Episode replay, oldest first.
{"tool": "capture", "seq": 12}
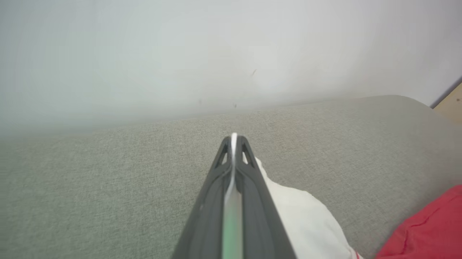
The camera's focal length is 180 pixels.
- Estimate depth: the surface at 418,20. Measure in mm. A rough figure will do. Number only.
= 474
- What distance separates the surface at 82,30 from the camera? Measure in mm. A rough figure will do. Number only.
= 252
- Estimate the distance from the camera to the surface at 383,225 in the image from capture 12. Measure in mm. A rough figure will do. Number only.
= 187
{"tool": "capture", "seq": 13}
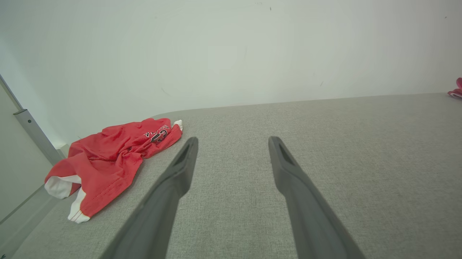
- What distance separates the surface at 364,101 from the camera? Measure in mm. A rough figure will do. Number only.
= 436
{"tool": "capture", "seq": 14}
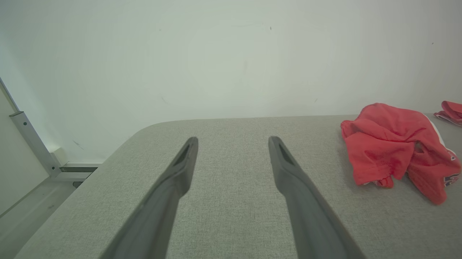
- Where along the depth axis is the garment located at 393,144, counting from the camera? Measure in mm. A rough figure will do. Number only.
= 250
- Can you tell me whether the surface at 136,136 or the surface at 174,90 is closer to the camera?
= surface at 136,136
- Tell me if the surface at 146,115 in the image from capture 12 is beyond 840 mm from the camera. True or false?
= false
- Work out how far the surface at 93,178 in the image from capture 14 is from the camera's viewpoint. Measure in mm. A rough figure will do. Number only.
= 340
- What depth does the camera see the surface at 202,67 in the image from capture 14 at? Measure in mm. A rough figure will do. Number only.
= 631
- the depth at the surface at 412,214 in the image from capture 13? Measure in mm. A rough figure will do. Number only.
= 189
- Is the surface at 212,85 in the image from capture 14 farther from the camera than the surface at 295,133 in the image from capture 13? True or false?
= true
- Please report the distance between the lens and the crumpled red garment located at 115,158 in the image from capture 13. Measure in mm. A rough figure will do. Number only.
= 328
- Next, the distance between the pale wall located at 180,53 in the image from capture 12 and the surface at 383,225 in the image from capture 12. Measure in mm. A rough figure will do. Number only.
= 394
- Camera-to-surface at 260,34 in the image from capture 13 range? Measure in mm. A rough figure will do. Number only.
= 568
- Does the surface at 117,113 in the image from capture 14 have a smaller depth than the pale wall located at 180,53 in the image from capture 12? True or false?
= false
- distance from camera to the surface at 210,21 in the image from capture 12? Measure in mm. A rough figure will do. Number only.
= 306
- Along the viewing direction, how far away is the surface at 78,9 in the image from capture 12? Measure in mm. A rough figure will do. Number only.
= 235
